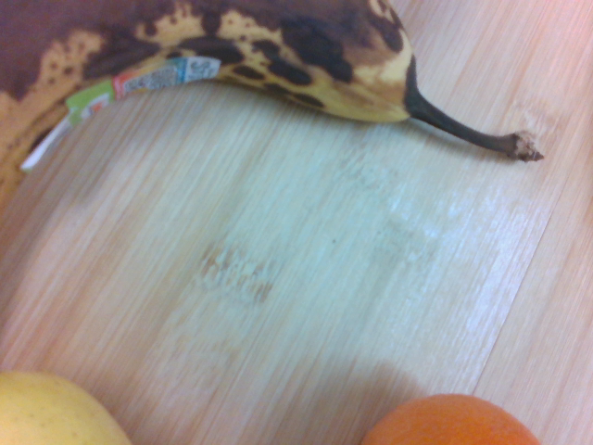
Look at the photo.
Input: Let me know the depth of the surface at (111, 311). Use m. Leave out the unit.
Output: 0.137
Input: is the surface at (531, 391) closer than 0.1 metres to the camera
Output: no
Input: In this picture, how far from the camera is the browned banana at (232, 45)? Use m. Leave out the unit.
Output: 0.129
